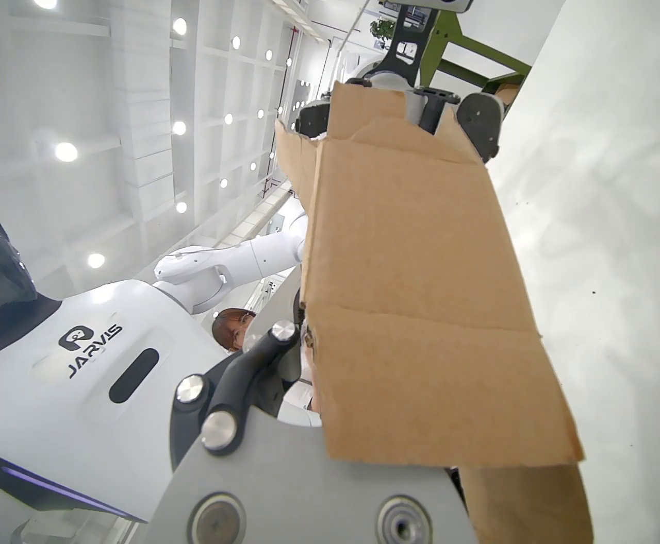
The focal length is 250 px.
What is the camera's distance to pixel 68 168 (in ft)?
10.225

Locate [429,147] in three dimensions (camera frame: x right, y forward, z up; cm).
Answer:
(4.5, 10.0, 4.9)

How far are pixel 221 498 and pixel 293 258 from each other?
1.492ft

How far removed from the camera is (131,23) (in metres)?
2.883

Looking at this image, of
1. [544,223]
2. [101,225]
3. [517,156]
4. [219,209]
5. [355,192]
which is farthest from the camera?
[219,209]

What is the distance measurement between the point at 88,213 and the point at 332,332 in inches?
197.66

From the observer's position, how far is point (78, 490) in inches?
8.60

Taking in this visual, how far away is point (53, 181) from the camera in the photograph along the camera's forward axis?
9.851ft

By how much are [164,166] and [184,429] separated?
532.4 centimetres

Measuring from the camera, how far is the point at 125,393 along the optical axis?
0.268m

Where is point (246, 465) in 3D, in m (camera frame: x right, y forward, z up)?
(-0.016, 0.052, -0.044)

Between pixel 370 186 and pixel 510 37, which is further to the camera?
pixel 510 37

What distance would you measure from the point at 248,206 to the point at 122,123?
3420 millimetres

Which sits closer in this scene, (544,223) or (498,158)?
(544,223)

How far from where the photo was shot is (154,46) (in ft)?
10.829

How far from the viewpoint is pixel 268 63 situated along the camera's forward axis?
5.309 meters

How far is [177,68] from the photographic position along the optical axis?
151.45 inches

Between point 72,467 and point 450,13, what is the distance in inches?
42.90

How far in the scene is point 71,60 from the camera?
2627 millimetres

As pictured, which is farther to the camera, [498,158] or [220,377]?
[498,158]

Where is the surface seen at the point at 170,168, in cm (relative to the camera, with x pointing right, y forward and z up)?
(-275.0, 437.7, 172.7)

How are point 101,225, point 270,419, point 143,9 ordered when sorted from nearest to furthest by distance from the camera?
point 270,419 < point 143,9 < point 101,225

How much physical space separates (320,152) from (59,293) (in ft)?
16.515
